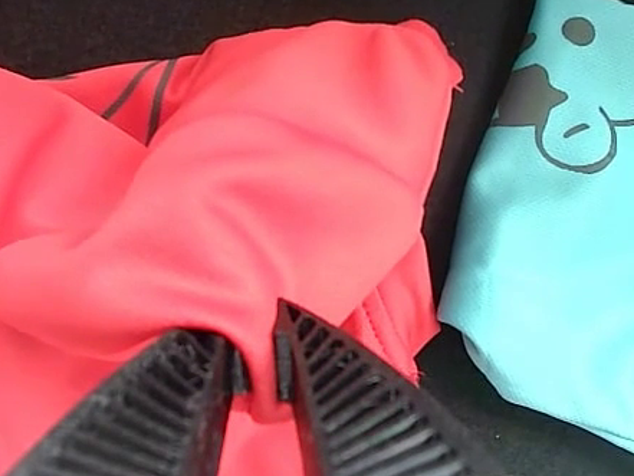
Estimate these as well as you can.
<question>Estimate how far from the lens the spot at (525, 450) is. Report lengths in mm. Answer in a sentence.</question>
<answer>The spot at (525, 450) has a depth from the camera of 241 millimeters.</answer>
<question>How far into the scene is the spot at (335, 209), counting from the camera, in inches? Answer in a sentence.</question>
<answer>The distance between the lens and the spot at (335, 209) is 5.9 inches.</answer>
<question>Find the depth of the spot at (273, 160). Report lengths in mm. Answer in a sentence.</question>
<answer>Along the camera's viewing axis, the spot at (273, 160) is 144 millimeters out.</answer>
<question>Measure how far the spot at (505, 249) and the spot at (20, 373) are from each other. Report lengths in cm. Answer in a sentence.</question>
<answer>Between the spot at (505, 249) and the spot at (20, 373), the distance is 15.5 centimeters.</answer>
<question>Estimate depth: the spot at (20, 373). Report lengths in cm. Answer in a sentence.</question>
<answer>The spot at (20, 373) appears at a camera distance of 19.0 centimeters.</answer>
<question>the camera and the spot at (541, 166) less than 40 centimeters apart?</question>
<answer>yes</answer>
